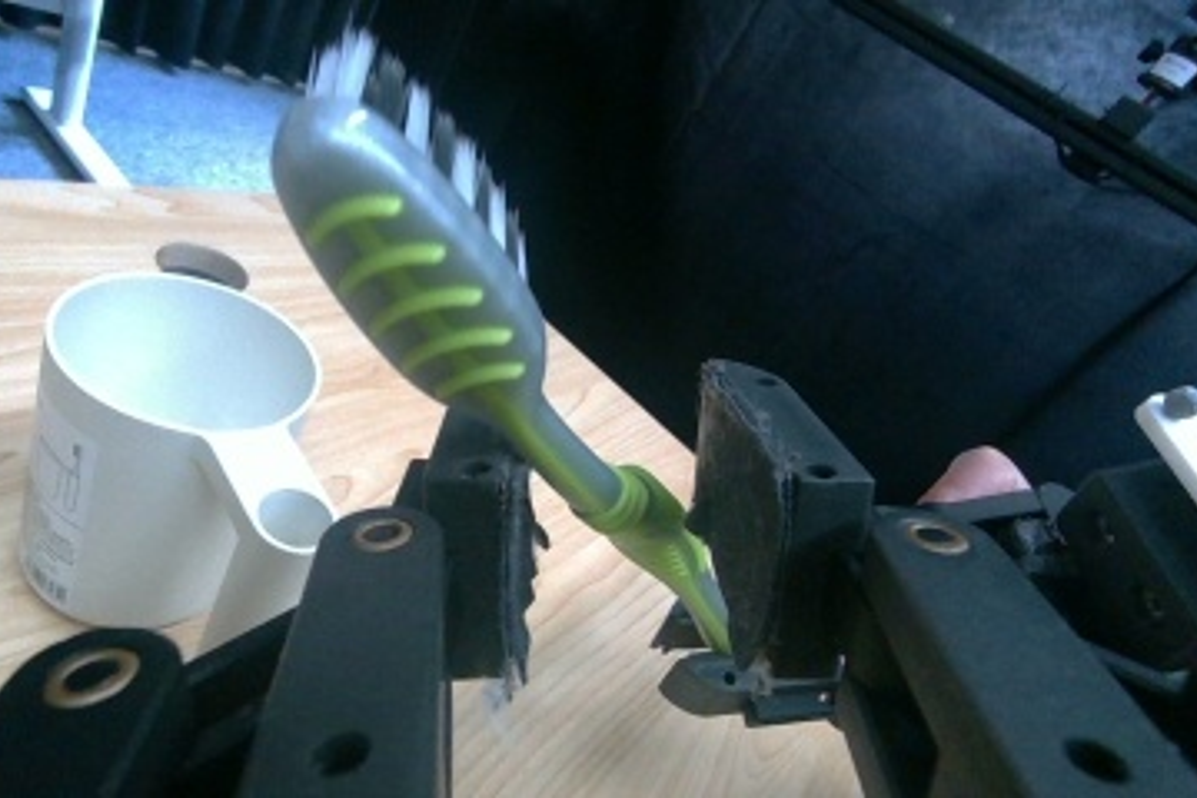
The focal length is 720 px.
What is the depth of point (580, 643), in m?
0.34
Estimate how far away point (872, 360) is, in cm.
112.9
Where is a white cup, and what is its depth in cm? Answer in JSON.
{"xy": [177, 510], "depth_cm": 20.3}
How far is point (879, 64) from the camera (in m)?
1.07
